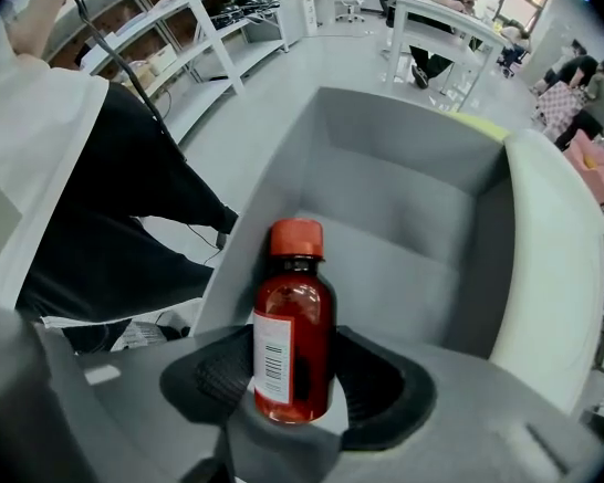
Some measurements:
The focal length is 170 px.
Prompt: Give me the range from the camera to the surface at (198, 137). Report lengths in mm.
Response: 1181 millimetres

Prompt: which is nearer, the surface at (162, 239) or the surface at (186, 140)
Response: The surface at (162, 239)

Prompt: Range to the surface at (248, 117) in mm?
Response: 1139 millimetres

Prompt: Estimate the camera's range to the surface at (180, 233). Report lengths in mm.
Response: 1000 millimetres

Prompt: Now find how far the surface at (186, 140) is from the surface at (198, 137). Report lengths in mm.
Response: 147 millimetres

